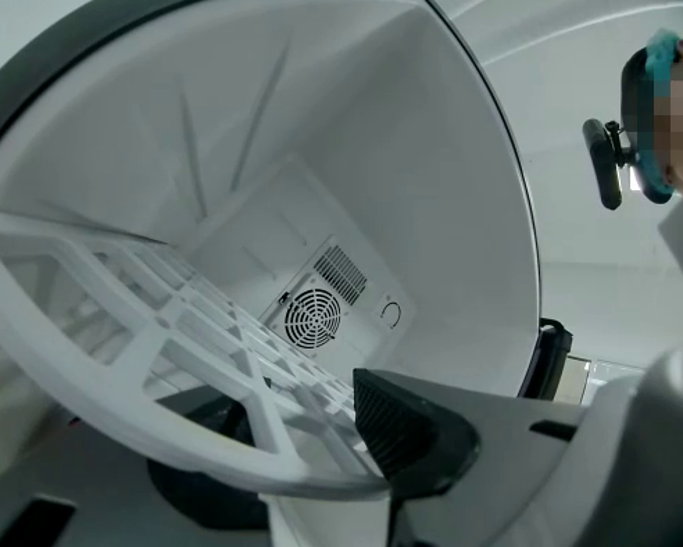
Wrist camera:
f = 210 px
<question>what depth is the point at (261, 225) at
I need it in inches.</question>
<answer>8.8 inches</answer>
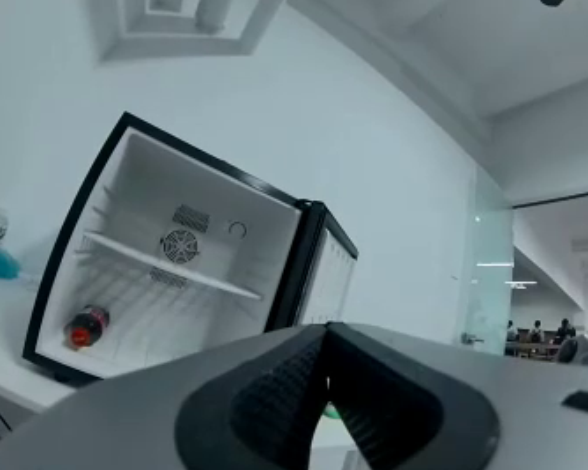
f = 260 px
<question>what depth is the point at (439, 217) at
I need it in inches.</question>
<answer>63.0 inches</answer>
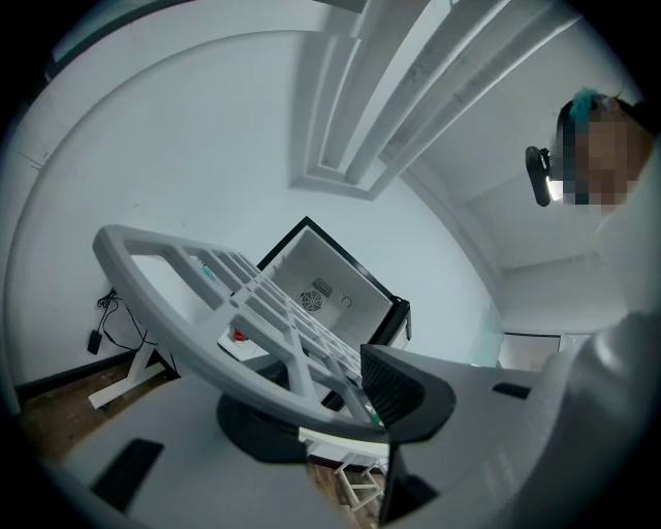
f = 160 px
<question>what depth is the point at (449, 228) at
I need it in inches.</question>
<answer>57.9 inches</answer>
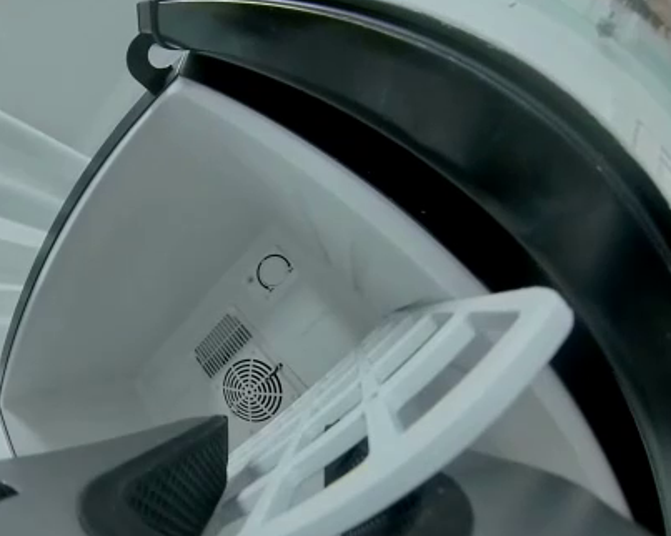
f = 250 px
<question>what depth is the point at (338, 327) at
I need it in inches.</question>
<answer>11.1 inches</answer>
